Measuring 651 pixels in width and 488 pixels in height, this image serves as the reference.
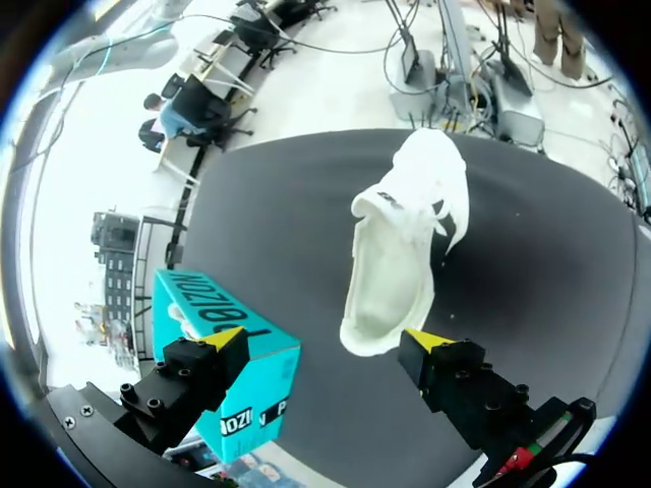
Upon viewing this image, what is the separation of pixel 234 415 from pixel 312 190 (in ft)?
1.32

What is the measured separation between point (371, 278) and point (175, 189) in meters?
3.11

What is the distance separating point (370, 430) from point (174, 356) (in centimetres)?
34.8

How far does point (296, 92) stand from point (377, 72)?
0.84 m

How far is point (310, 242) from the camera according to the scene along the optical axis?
366 mm

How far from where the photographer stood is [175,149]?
2.09 meters

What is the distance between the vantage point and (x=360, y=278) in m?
0.23

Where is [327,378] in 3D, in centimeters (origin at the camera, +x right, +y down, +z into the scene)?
(0.2, 21.5, 31.2)

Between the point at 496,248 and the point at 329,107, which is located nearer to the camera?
the point at 496,248

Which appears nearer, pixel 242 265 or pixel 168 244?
pixel 242 265

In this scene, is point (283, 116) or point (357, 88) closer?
point (357, 88)

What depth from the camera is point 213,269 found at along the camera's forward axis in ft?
1.75

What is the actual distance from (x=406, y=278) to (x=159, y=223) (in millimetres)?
2923

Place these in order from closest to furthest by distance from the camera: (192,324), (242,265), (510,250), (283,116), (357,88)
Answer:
(510,250), (192,324), (242,265), (357,88), (283,116)

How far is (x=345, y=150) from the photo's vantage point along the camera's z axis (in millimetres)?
356

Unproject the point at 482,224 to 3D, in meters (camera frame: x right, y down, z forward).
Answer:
(0.205, -0.033, 0.226)

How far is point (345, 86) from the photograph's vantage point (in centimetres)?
138.4

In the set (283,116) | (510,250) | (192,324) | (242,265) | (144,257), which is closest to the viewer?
(510,250)

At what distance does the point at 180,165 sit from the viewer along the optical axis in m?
2.23

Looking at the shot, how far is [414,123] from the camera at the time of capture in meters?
0.88

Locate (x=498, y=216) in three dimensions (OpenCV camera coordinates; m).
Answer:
(0.229, -0.044, 0.214)

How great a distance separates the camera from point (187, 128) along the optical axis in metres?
1.59

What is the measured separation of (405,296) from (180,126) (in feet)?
7.82
